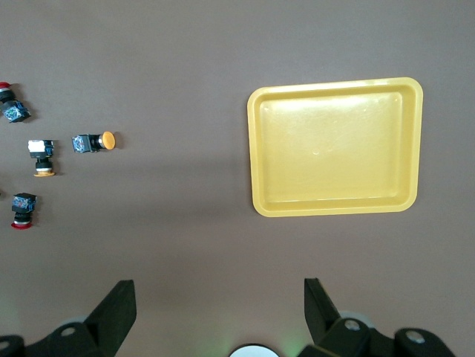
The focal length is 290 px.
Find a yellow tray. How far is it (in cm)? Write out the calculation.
Pixel: (335, 145)
Edges: (250, 152), (419, 143)
Span in the image = √((419 - 250)² + (152 - 143)²) = 169 px
Real span ≈ 33.4 cm
Depth = focal length × real span / span in the image = 290 × 33.4 / 169 = 57.3 cm
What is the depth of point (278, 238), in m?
0.646
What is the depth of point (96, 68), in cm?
59.5
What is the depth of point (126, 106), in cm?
60.8
